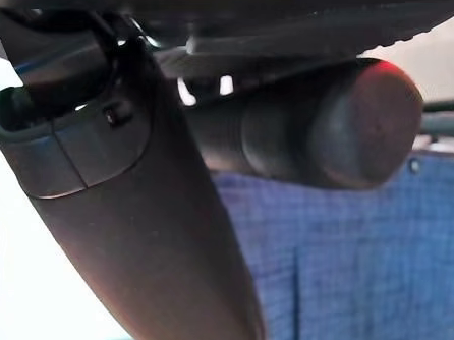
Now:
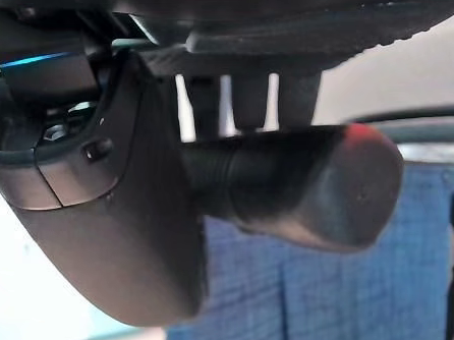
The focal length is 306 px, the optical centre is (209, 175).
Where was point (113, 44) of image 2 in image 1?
on the gripper
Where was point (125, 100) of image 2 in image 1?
on the gripper
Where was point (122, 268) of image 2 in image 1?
moved
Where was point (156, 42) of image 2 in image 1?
on the gripper
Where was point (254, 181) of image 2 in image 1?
moved
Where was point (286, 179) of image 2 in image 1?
moved
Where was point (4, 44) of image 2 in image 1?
on the gripper
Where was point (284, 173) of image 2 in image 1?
moved
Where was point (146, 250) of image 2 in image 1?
on the gripper
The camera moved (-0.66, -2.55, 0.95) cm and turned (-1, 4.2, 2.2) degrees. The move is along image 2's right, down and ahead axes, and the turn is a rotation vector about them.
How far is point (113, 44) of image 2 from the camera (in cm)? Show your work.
Same point in image 1: it moves with the camera, so can't triangulate
Depth ≈ 5.5 cm
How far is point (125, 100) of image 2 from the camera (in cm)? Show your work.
Same point in image 1: it moves with the camera, so can't triangulate
Depth ≈ 5.6 cm
